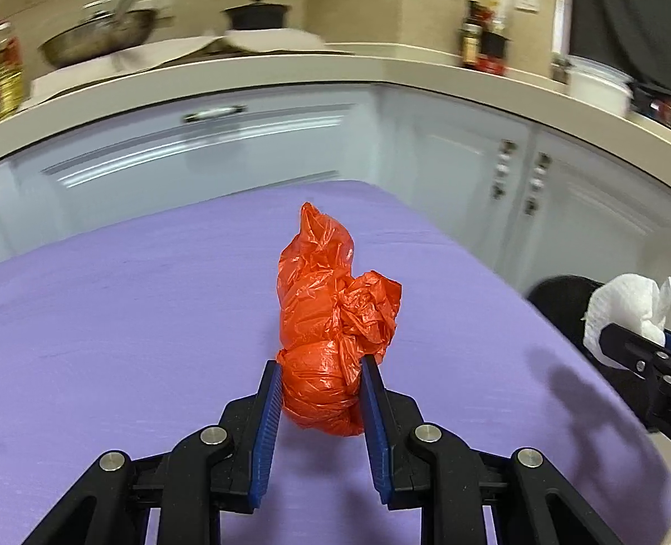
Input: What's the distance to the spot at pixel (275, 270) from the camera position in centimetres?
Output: 28.7
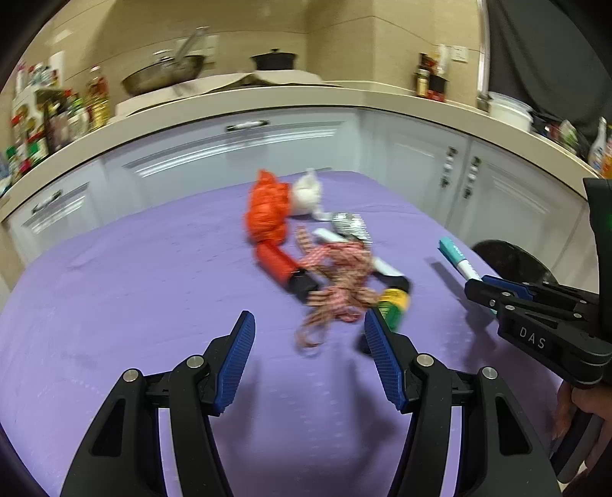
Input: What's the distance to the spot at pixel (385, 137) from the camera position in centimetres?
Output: 67.1
